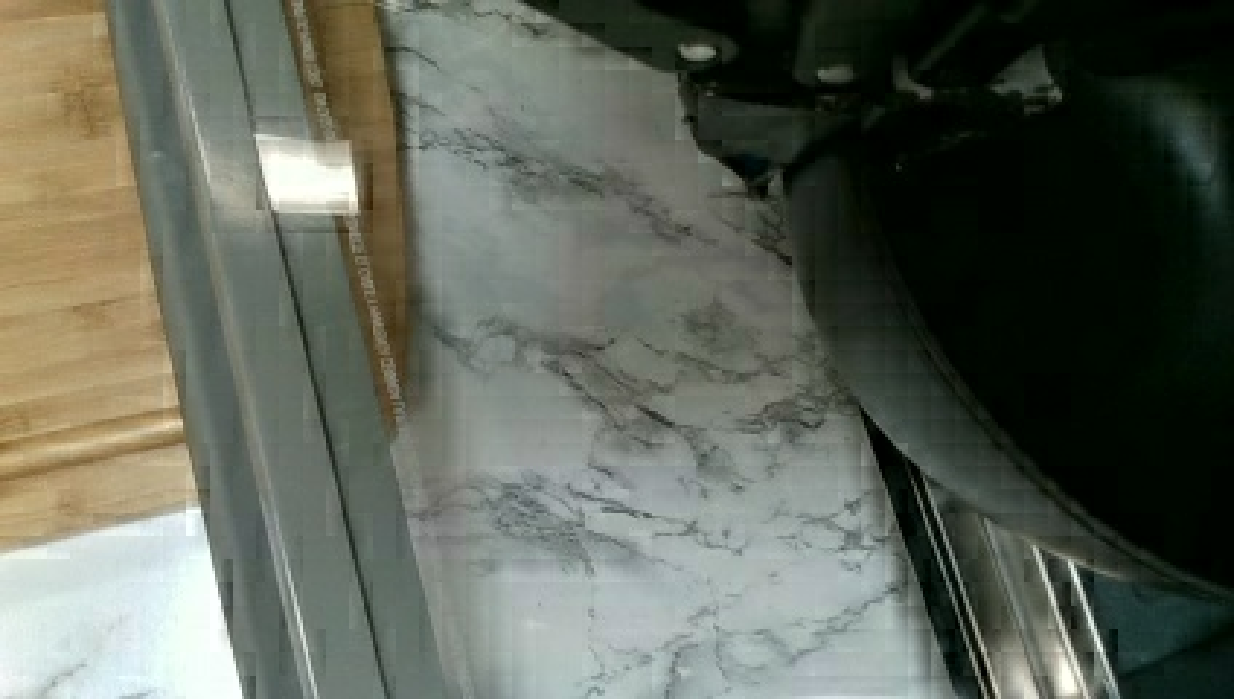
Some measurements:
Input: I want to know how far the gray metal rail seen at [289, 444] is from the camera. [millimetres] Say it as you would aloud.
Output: One hundred sixty-eight millimetres.
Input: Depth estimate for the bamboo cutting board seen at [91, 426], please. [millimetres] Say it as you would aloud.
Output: Two hundred twenty millimetres.
